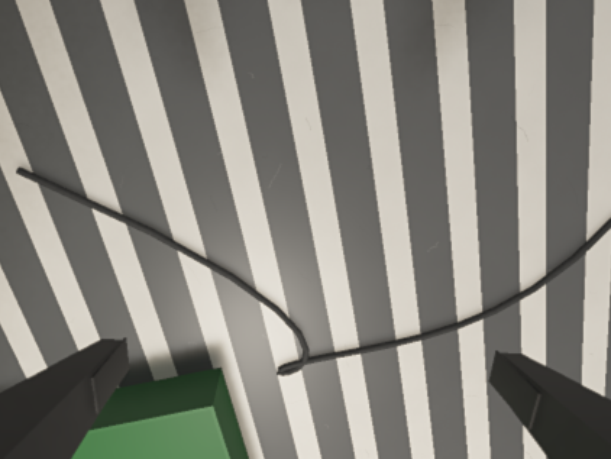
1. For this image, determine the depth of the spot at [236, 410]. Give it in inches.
11.0 in
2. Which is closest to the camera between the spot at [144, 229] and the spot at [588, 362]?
the spot at [144, 229]
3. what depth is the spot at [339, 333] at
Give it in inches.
10.7 in
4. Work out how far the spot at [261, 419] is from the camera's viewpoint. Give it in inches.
11.2 in
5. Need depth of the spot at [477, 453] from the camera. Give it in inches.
12.2 in
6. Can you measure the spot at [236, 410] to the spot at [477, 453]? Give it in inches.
8.1 in
